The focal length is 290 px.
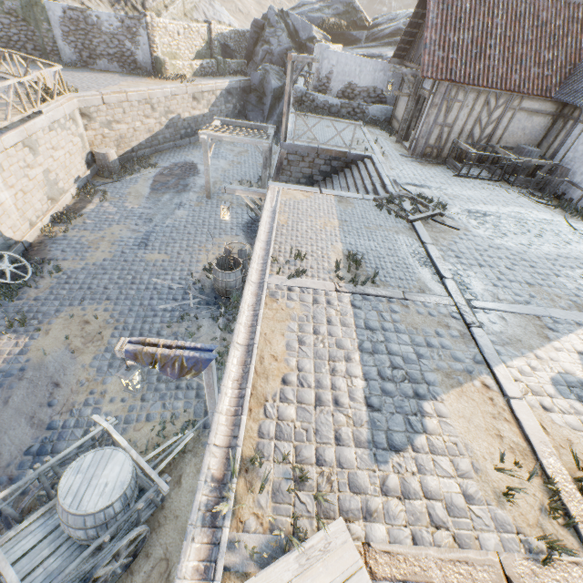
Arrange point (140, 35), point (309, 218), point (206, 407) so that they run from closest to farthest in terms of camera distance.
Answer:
1. point (206, 407)
2. point (309, 218)
3. point (140, 35)

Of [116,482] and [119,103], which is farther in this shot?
[119,103]

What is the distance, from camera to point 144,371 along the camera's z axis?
7.60 m

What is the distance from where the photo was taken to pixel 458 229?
334 inches

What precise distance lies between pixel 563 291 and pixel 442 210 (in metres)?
3.88

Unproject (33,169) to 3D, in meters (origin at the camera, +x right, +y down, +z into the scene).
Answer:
(-9.67, -4.55, 10.91)

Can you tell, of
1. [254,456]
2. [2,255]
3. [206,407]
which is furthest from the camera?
[2,255]

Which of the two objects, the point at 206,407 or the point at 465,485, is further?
the point at 206,407

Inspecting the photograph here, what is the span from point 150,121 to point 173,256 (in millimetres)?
11601

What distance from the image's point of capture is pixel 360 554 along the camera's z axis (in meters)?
2.91

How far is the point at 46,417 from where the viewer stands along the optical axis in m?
6.50

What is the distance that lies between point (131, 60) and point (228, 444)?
2548 centimetres

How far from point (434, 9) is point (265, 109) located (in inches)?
583

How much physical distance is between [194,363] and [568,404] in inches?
233

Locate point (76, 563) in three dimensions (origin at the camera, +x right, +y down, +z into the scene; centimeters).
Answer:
(-271, 343, 368)

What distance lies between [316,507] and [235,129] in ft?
49.2

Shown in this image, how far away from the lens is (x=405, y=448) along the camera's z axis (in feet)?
12.3

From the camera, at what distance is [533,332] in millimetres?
5660

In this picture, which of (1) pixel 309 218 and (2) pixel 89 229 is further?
(2) pixel 89 229

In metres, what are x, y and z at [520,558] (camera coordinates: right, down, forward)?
(2.39, 2.79, 3.05)

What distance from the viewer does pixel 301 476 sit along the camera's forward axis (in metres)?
3.33

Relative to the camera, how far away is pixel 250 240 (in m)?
12.7

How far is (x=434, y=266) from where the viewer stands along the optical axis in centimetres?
691
